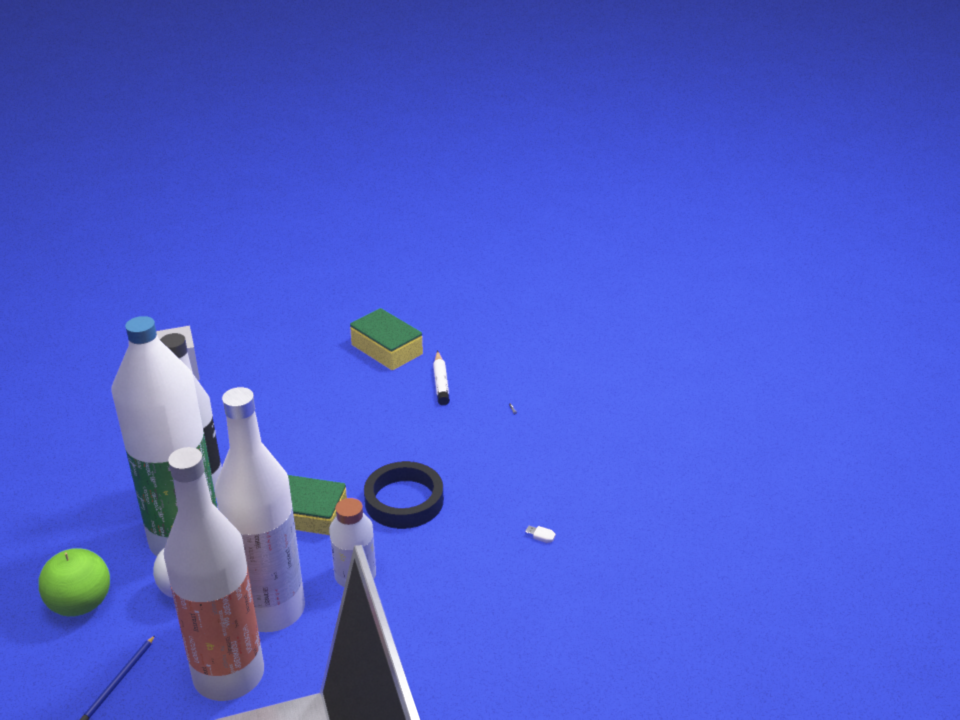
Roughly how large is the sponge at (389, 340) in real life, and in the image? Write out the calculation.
Physical size ≈ 10.7 cm
Edges: (357, 320), (416, 357)
Size in pixels = √((416 − 357)² + (357 − 320)²) = 70 px
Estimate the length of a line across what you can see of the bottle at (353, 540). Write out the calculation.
Physical size ≈ 4.7 cm
Edges: (331, 543), (373, 539)
Size in pixels = √((373 − 331)² + (543 − 539)²) = 42 px
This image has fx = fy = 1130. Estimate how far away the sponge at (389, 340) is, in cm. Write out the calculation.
Depth = focal length × physical size ÷ size in pixels = 1130 × 10.7 ÷ 70 = 172.7 cm
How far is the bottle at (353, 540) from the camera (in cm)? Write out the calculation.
Depth = focal length × physical size ÷ size in pixels = 1130 × 4.7 ÷ 42 = 126.5 cm
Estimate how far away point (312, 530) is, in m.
1.377
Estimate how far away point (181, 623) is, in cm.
112.9
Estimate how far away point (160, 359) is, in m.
1.210
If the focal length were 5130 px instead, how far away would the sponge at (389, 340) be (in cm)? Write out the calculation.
Depth = focal length × physical size ÷ size in pixels = 5130 × 10.7 ÷ 70 = 784.2 cm
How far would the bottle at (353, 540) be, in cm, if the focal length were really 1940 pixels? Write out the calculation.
Depth = focal length × physical size ÷ size in pixels = 1940 × 4.7 ÷ 42 = 217.1 cm
